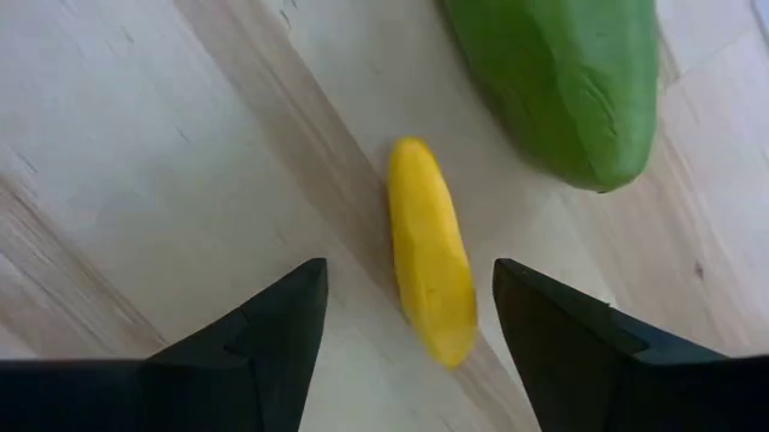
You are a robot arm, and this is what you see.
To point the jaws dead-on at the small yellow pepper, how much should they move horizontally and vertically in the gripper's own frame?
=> right: 0.1 inches and up: 0.5 inches
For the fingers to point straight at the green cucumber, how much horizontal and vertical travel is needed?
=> right: 1.1 inches and up: 2.1 inches
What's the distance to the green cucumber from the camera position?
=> 3.3 inches
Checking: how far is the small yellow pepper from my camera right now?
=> 3.9 inches
